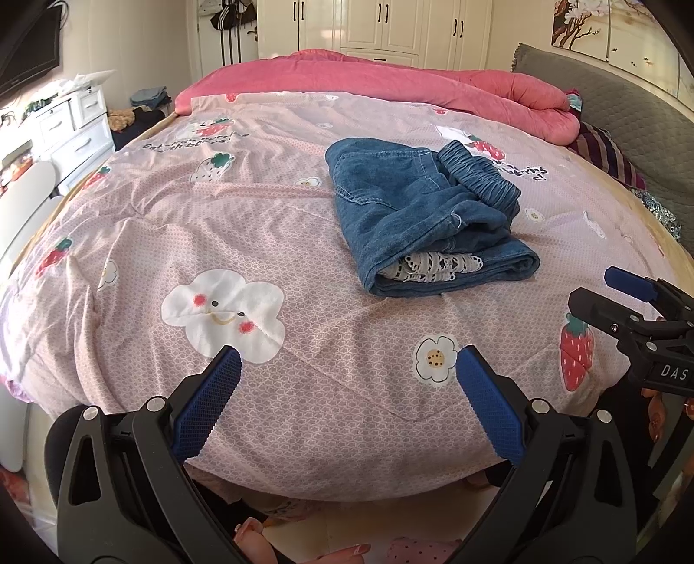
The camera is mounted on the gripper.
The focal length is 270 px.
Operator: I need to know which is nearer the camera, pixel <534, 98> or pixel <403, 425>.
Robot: pixel <403, 425>
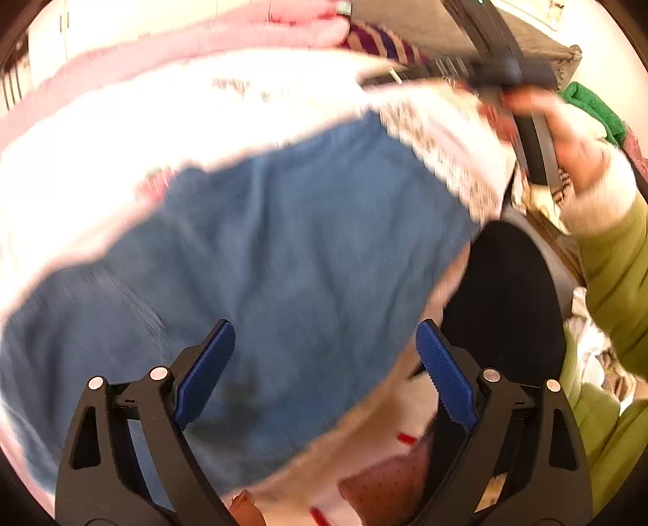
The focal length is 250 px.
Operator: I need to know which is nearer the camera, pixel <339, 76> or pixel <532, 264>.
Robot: pixel <532, 264>
